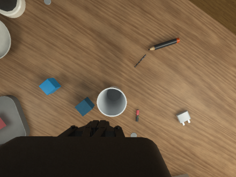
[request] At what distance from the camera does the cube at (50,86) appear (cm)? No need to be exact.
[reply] 40 centimeters
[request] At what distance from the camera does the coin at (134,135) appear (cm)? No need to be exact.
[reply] 46 centimeters
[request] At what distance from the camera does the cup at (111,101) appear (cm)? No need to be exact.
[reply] 43 centimeters
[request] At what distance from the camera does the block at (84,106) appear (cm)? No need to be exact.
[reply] 41 centimeters
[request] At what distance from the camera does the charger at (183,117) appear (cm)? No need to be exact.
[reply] 44 centimeters
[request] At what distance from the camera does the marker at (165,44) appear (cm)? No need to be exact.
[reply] 39 centimeters
